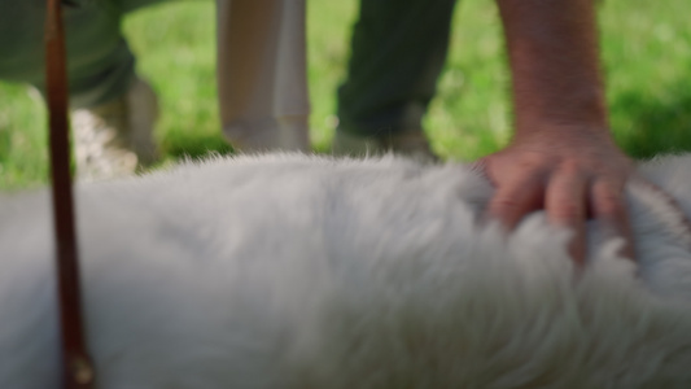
Is the white sneaker at pixel <117, 134> less than 70 centimetres away from where the picture was taken?
no

distance camera the point at <143, 265>
Answer in cm. No need to be exact. Answer in a sentence.
The point at <143, 265> appears at a camera distance of 59 centimetres.

Can you tell me whether the point at <58, 73> or the point at <108, 160> is closer to the camera? Answer in a sentence.
Between the point at <58, 73> and the point at <108, 160>, the one more in the foreground is the point at <58, 73>.

From the camera, how far is the point at <259, 140> in cm? No need to be exact. Answer in a sentence.
From the lens, the point at <259, 140> is about 94 centimetres away.

